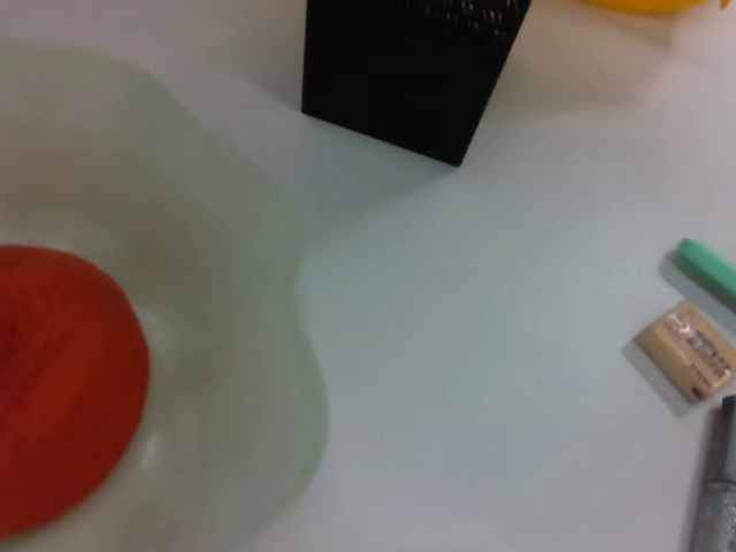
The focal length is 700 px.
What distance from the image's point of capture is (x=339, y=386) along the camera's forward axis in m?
0.251

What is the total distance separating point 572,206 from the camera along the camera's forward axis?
29.5 centimetres

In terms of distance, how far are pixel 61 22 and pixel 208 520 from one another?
8.67 inches

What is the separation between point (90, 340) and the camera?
202 mm

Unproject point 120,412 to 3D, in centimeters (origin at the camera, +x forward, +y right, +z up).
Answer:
(21.1, -7.2, -4.0)

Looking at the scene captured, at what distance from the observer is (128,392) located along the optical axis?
213 mm

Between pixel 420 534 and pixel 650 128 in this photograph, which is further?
pixel 650 128

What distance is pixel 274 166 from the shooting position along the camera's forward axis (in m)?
0.287

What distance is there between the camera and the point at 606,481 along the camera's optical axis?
0.247m

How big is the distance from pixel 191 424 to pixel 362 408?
2.32 inches

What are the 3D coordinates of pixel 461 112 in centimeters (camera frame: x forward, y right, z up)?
(26.7, 3.9, 6.4)

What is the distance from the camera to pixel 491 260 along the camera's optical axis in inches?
11.02

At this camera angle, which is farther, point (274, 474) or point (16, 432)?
point (274, 474)

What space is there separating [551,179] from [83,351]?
7.83 inches

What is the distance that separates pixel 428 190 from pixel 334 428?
0.107m

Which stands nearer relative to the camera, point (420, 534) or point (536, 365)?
point (420, 534)

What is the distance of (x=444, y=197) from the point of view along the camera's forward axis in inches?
11.43

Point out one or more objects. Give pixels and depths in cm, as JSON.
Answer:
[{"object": "eraser", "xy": [689, 351], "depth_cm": 25.9}]
